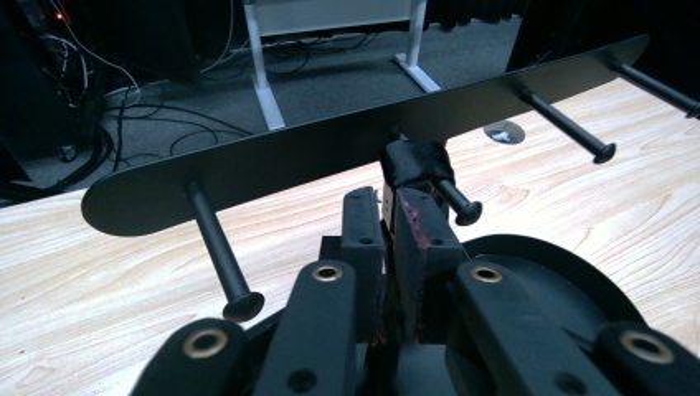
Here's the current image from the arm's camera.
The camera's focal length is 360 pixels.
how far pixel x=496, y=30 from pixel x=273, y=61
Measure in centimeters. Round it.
about 132 centimeters
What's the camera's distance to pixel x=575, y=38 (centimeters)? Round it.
about 118 centimeters
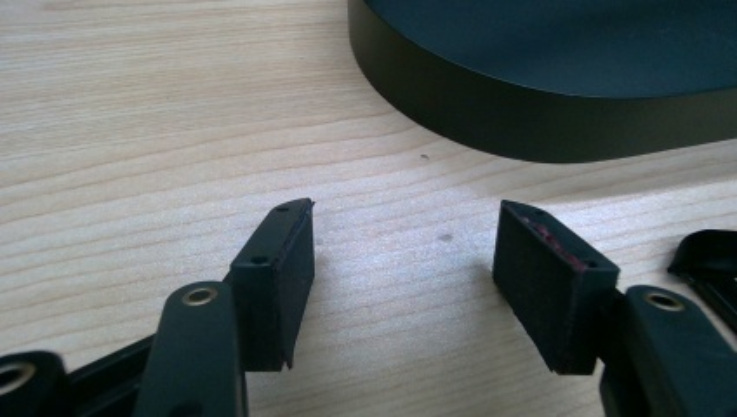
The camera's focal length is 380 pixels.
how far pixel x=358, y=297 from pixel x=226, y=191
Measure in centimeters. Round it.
about 6 centimeters
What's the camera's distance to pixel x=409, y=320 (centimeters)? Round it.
about 10 centimeters
